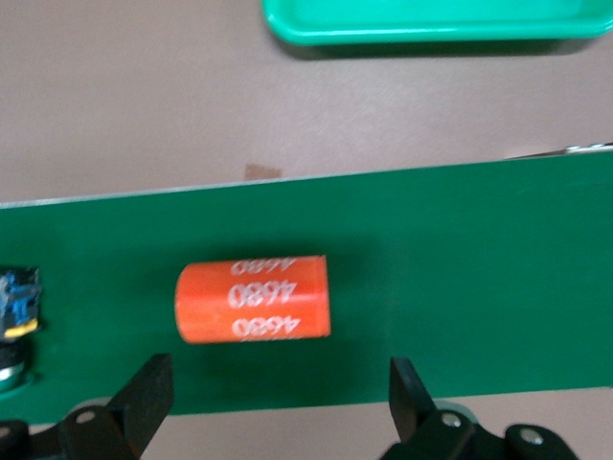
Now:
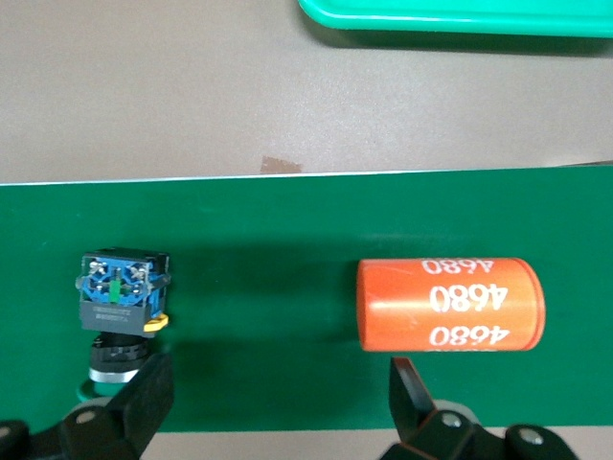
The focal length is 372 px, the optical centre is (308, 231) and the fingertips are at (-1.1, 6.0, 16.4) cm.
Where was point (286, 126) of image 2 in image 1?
[265, 135]
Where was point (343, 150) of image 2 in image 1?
[318, 154]
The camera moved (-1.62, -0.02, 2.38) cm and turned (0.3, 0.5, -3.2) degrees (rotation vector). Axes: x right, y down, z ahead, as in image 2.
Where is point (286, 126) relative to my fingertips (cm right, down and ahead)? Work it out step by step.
In image 1: (265, 135)
Lens distortion: small
Corrected for the turn = (265, 135) rotated by (-0.3, -0.5, 3.2) degrees = (267, 135)
Disparity in x = 267 - 286 = -19 px
Pixels from centre = 267 - 308 = -41 px
Depth = (focal length · move right - pixels from centre · move ahead) / disparity = (372 · (-1.62) - (-41) · 2.38) / (-19) = (-602.64 - (-97.58)) / (-19) = -505.06 / (-19) = 26.6 cm
Right of the camera = (x - centre x) · depth / focal length = (286 - 308) · 26.6 / 372 = -1.6 cm
Down from the camera = (y - centre y) · depth / focal length = (126 - 231) · 26.6 / 372 = -7.5 cm
From the fingertips = (right, down, depth) - fingertips = (-1.6, -7.5, 26.6) - (-1.1, 6.0, 16.4) = (-0.5, -13.5, 10.2) cm
Is that point where the fingertips would close? no
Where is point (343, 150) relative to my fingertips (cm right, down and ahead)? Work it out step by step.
In image 1: (318, 154)
Lens distortion: small
Corrected for the turn = (318, 154) rotated by (-0.3, -0.5, 3.2) degrees = (319, 157)
Disparity in x = 319 - 343 = -24 px
Pixels from centre = 319 - 308 = 11 px
Depth = (focal length · move right - pixels from centre · move ahead) / disparity = (372 · (-1.62) - 11 · 2.38) / (-24) = (-602.64 - 26.18) / (-24) = -628.82 / (-24) = 26.2 cm
Right of the camera = (x - centre x) · depth / focal length = (343 - 308) · 26.2 / 372 = 2.5 cm
Down from the camera = (y - centre y) · depth / focal length = (150 - 231) · 26.2 / 372 = -5.7 cm
From the fingertips = (right, down, depth) - fingertips = (2.5, -5.7, 26.2) - (-1.1, 6.0, 16.4) = (3.6, -11.7, 9.8) cm
Is that point where the fingertips would close? no
